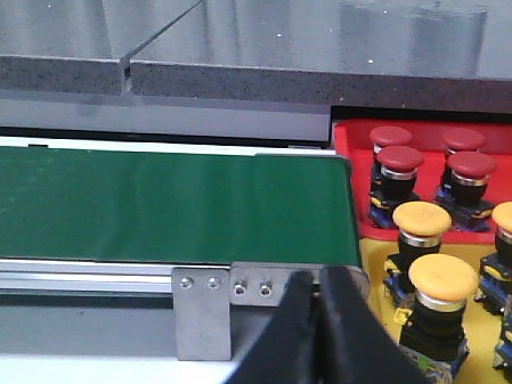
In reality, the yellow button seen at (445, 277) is 3.7 cm wide.
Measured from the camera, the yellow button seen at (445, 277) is 31.1 cm away.
